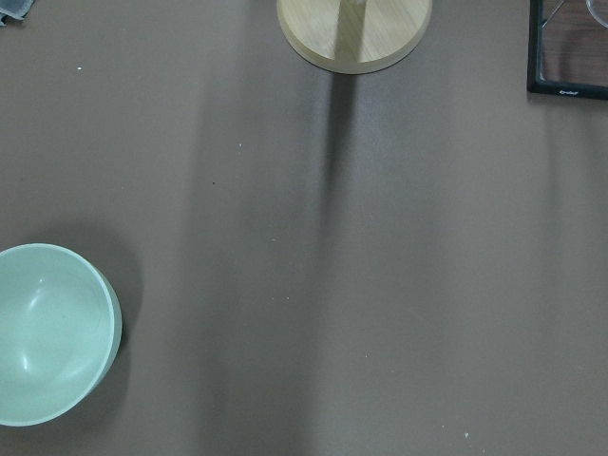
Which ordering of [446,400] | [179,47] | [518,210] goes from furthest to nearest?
[179,47] > [518,210] > [446,400]

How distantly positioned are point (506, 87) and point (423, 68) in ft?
0.261

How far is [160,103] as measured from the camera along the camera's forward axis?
1.389 ft

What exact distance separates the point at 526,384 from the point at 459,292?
0.298ft

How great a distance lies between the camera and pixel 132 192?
0.408m

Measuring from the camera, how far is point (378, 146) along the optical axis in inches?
15.99

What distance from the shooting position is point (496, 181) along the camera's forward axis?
0.395m

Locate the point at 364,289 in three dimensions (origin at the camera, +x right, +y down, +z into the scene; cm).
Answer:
(5.1, 5.5, 38.2)

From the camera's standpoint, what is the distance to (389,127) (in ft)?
1.342

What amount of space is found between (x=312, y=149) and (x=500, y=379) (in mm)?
256

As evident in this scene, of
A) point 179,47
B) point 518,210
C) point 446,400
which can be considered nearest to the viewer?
point 446,400

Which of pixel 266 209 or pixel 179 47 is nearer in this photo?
pixel 266 209

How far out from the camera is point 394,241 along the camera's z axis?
389mm

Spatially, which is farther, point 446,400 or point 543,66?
point 543,66

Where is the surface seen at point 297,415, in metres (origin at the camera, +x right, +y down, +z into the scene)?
(-0.006, 0.157, 0.365)

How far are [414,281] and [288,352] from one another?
125 mm

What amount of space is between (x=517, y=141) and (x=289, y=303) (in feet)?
0.834

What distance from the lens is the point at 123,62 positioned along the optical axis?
43.3cm

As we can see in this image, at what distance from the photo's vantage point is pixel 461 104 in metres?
0.411

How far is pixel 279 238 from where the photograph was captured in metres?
0.394

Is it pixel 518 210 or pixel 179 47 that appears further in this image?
pixel 179 47

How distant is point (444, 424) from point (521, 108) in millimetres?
289

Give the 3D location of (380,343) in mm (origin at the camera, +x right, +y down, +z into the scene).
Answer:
(64, 99, 373)
